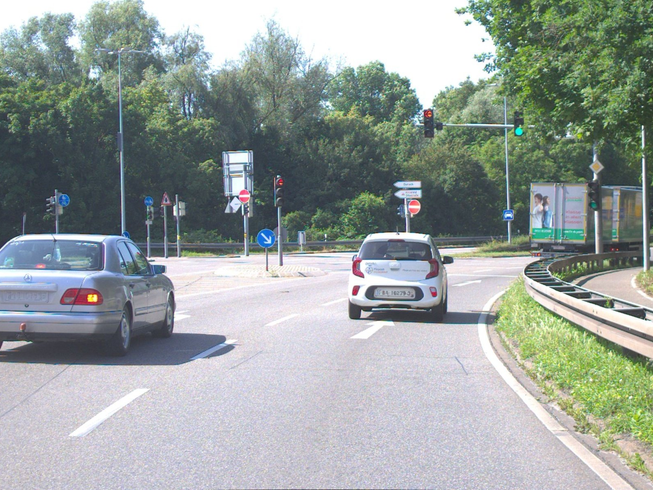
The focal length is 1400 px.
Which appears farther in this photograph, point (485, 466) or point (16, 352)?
point (16, 352)

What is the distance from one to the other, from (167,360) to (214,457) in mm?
7160

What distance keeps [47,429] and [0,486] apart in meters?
2.37

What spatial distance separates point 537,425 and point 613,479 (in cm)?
248

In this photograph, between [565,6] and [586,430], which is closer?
[586,430]

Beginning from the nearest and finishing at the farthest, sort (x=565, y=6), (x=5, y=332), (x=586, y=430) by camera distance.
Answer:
(x=586, y=430) < (x=5, y=332) < (x=565, y=6)

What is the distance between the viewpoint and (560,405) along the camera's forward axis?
12515mm

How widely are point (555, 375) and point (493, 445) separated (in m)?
3.60

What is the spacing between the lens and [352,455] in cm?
971

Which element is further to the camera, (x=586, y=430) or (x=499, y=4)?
(x=499, y=4)

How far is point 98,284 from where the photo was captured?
15.0 meters

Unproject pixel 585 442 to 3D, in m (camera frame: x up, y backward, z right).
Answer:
(-1.48, -10.56, 1.96)

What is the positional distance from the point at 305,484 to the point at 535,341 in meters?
9.98

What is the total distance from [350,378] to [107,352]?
9.11ft

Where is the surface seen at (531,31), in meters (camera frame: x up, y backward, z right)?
(4.96, -32.65, 4.78)

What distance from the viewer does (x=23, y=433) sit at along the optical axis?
10578 mm

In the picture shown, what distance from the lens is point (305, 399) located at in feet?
42.4

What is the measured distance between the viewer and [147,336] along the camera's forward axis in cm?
1678

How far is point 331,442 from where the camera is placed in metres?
10.3

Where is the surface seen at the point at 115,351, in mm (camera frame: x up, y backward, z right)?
(-1184, -15605, -2357)

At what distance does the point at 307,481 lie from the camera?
8.55 metres

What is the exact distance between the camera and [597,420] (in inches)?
440

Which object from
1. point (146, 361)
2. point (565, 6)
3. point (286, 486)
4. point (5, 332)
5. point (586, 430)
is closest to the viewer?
point (286, 486)
